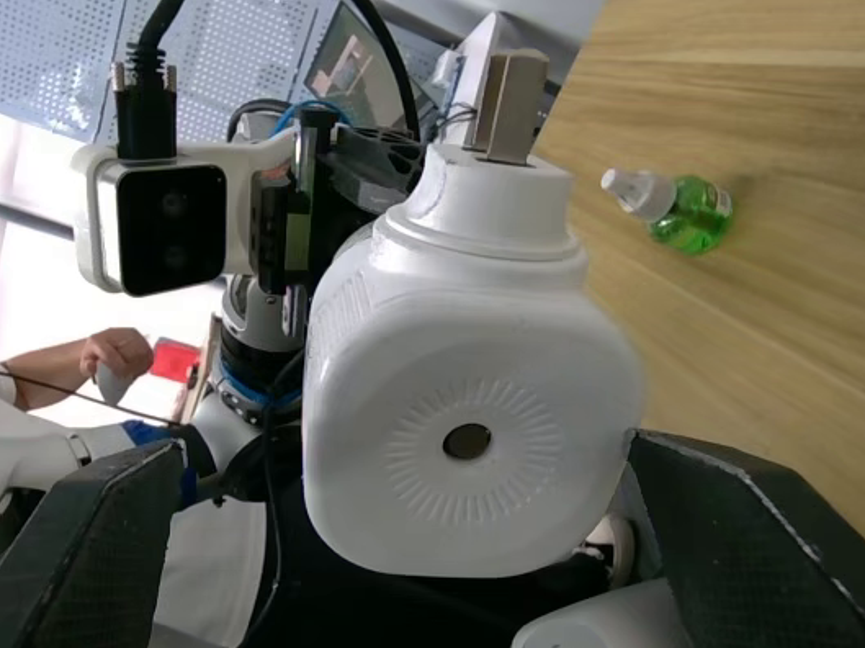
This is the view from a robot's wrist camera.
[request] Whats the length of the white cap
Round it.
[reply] approximately 2 inches
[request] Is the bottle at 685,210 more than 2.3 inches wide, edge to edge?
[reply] no
